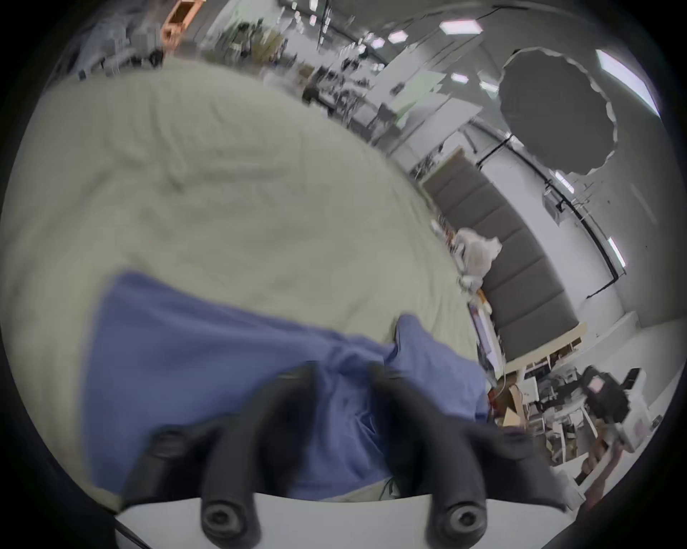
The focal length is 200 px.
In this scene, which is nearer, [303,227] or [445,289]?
[303,227]

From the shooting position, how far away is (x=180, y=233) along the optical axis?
0.132m

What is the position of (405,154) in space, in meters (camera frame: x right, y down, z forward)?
(0.973, -1.902, 2.756)

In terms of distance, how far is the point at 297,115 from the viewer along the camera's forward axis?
50.0 cm

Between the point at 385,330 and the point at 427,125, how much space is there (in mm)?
3579

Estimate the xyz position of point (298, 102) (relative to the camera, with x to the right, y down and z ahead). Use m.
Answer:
(-0.190, -0.729, 0.638)

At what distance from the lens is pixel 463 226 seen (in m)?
0.892

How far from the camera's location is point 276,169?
0.871ft

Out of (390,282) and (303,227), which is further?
(390,282)

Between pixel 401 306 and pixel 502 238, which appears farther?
pixel 502 238

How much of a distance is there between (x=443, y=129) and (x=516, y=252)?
2528mm

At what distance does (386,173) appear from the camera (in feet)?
2.353

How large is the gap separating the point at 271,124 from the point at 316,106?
3165 mm

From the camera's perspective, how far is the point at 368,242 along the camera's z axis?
1.052ft

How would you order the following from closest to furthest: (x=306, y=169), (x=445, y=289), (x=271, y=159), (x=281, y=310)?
1. (x=281, y=310)
2. (x=271, y=159)
3. (x=306, y=169)
4. (x=445, y=289)

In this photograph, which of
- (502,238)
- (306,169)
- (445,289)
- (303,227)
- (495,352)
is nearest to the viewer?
(303,227)

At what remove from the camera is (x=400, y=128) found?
9.623 feet

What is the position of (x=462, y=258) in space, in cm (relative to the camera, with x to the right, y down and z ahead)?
(44.0, -6.2, 66.9)

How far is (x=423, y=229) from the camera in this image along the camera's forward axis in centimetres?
59.5

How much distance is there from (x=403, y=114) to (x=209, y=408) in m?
4.157

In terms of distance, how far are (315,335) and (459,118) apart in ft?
10.530

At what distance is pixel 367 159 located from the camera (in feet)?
2.168

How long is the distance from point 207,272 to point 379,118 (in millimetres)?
4676
